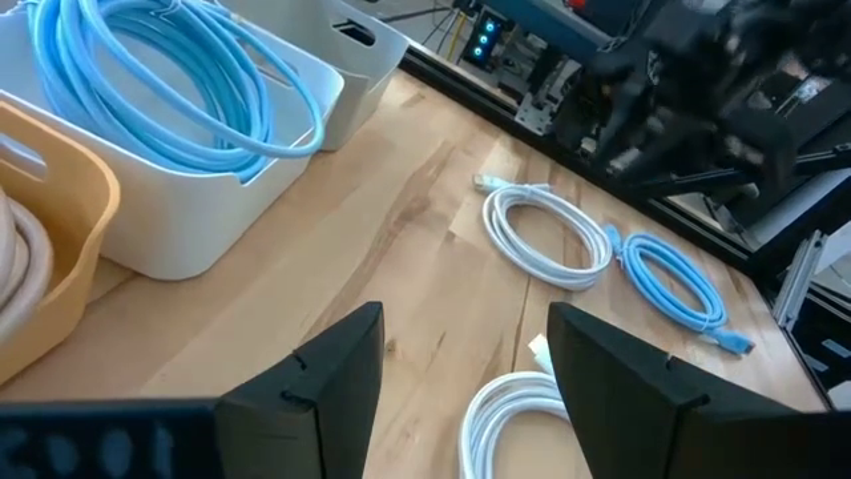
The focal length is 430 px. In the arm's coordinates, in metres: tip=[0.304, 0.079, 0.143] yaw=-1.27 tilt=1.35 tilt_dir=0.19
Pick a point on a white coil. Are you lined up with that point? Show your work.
White coil: pixel (545, 238)
Going straight down, the gripper lands: below the picture
Gap right in the picture ≈ 0.171 m
Gap up in the picture ≈ 0.298 m
Picture right, in the arm's axes = (cos(yaw), sin(yaw)) = (cos(-1.27), sin(-1.27)) = (0.296, -0.955)
Picture up, in the arm's axes = (-sin(yaw), cos(yaw)) = (0.955, 0.296)
Move = gap right · picture right + gap up · picture up = 0.171 · (0.296, -0.955) + 0.298 · (0.955, 0.296) = (0.335, -0.075) m
Goal = tip + move = (0.304, 0.079) + (0.335, -0.075) = (0.639, 0.004) m
Length of the move = √(0.335² + (-0.075)²) = 0.343 m
Lined up (within 0.02 m)? 0.343 ≥ 0.02, so no
